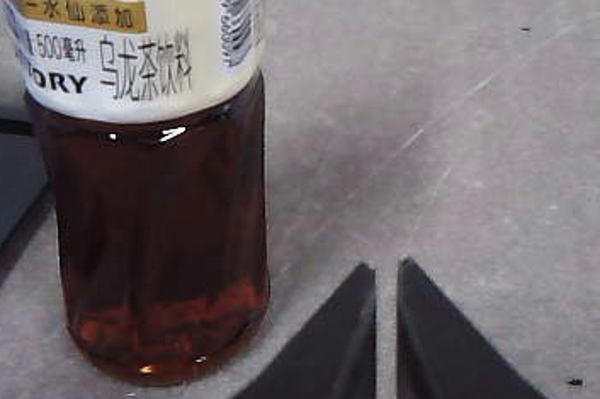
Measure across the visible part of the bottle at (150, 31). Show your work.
Physical size ~ 5.8 cm
Opposite edges: (18, 58), (261, 10)
Apparent size = sqrt((261 - 18)**2 + (58 - 10)**2) = 248 px
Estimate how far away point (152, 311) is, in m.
0.220
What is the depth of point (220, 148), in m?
0.199
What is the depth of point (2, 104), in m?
0.348
